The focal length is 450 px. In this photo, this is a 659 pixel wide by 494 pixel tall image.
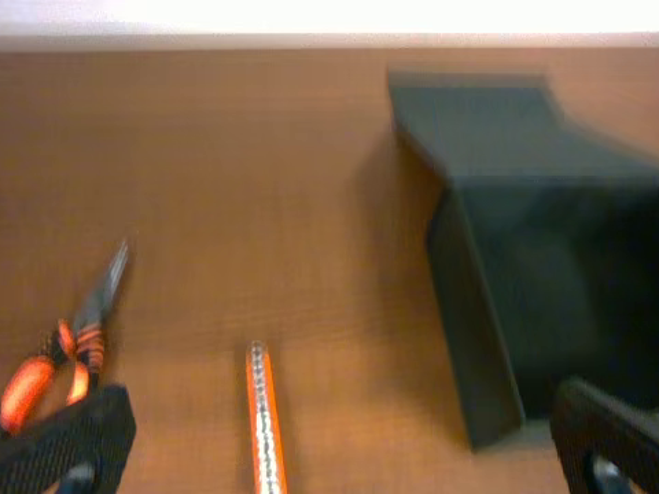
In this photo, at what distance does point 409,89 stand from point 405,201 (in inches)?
6.90

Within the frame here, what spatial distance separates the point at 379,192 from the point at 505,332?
170mm

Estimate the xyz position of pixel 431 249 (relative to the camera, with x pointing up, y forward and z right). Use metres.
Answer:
(-0.002, 0.379, 0.088)

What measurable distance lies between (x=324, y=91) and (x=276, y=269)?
9.64 inches

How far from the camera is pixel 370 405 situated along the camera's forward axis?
0.311m

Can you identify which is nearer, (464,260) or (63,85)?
(464,260)

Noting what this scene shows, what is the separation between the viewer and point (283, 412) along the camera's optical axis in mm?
306

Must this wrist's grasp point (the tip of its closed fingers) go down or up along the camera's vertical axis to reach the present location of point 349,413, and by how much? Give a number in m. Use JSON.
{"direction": "down", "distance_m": 0.081}

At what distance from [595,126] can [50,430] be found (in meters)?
0.580

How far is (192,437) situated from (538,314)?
0.276m

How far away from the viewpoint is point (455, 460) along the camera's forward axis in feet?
0.960

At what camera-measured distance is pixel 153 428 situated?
0.297 metres

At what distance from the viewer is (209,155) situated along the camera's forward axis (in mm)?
442

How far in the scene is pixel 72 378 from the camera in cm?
31.3

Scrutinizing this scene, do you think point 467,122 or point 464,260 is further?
point 467,122

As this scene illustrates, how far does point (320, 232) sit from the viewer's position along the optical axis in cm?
39.5

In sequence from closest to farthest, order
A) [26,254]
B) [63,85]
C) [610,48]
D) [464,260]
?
[464,260] < [26,254] < [63,85] < [610,48]

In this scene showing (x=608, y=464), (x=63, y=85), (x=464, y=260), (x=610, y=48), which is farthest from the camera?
(x=610, y=48)

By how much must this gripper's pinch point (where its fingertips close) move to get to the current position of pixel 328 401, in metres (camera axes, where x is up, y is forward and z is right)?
(-0.074, 0.217, -0.003)

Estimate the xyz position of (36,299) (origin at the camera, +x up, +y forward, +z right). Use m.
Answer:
(-0.040, 0.345, -0.223)

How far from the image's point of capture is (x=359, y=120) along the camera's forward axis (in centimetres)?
48.6

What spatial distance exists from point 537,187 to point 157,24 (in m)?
0.483

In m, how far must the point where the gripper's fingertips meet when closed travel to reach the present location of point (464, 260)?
0.231

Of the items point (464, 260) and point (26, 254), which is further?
point (26, 254)

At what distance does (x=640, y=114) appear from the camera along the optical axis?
51.9 centimetres

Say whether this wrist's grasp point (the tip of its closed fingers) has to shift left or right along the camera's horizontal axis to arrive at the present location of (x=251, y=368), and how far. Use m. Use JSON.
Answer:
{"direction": "left", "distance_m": 0.056}

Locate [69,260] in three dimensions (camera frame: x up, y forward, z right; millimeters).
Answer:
(-11, 367, -211)
